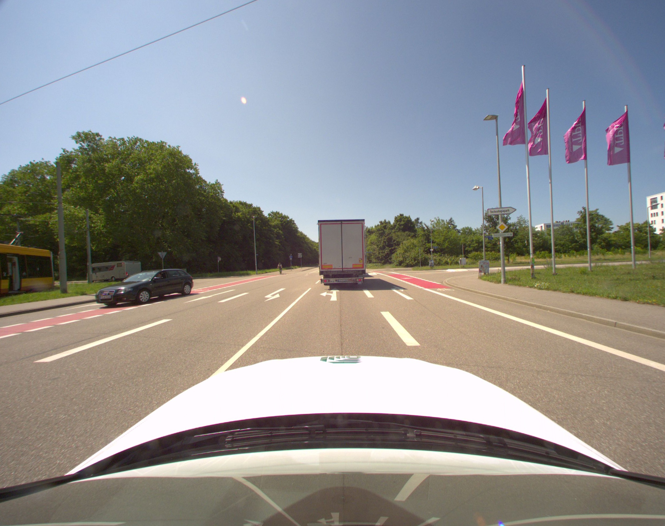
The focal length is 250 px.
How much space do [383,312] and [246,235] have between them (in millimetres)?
49470

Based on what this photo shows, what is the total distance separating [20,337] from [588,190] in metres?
28.7

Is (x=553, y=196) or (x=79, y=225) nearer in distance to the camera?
(x=553, y=196)

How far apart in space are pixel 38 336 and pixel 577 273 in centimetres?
2554

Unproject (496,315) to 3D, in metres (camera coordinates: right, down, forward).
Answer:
(4.28, 1.43, 6.70)

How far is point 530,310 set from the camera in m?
7.27

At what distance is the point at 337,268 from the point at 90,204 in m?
43.3

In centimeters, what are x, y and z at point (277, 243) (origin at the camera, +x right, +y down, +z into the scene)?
(-1626, -485, 6803)

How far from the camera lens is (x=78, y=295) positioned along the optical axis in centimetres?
1454

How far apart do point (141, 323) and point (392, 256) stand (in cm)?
4459

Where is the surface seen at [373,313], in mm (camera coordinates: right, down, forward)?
(1057, 1495, 7220)

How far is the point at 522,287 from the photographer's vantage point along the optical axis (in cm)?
1128

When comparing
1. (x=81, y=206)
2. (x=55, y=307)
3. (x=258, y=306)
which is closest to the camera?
(x=258, y=306)

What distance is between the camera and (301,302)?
31.1 feet

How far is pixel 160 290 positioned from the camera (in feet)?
37.8

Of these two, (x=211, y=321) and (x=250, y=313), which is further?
(x=250, y=313)

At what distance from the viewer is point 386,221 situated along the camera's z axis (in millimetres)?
63782

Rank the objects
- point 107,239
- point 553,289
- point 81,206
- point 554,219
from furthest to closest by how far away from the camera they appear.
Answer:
point 107,239 → point 81,206 → point 554,219 → point 553,289

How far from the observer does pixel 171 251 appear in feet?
129

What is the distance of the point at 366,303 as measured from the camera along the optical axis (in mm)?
8955

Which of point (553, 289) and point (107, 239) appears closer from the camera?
point (553, 289)

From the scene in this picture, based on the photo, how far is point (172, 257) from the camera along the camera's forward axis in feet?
137

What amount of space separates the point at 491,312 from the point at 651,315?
3.22 meters
